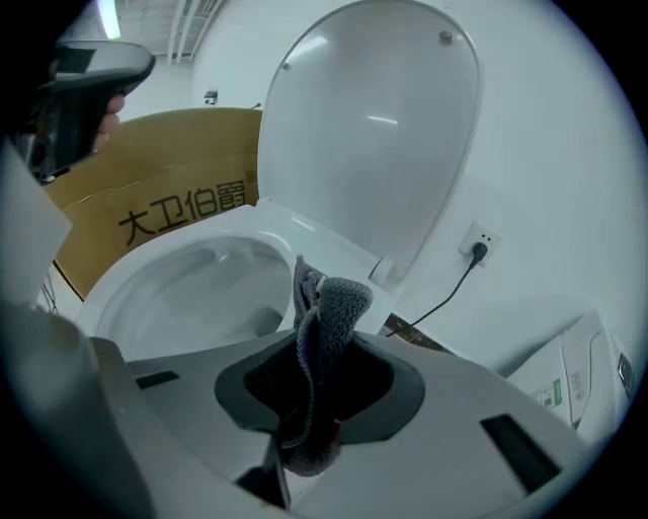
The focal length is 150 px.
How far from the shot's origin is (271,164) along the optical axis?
269 mm

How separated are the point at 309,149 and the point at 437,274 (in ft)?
1.131

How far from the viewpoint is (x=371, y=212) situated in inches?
7.69

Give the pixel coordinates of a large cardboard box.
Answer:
(171, 202)

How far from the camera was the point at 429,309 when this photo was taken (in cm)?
33.7

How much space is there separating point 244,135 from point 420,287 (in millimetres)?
580

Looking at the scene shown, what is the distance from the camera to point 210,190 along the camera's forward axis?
31.8 cm

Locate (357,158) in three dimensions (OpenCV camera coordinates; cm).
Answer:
(4.3, -12.4, 17.1)

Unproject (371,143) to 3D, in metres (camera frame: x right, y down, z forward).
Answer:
(0.056, -0.134, 0.152)

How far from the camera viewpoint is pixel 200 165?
272 millimetres

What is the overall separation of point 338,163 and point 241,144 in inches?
12.25

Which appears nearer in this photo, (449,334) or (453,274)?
(453,274)

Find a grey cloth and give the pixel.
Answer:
(333,299)

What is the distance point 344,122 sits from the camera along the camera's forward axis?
0.508ft

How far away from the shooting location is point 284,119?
211mm

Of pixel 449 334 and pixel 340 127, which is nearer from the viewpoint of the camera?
pixel 340 127

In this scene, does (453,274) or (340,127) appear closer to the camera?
(340,127)

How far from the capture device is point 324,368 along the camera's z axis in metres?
0.082

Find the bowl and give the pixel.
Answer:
[192, 288]

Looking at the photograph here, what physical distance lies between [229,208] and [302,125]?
305 mm

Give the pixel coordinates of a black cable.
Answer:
(476, 249)
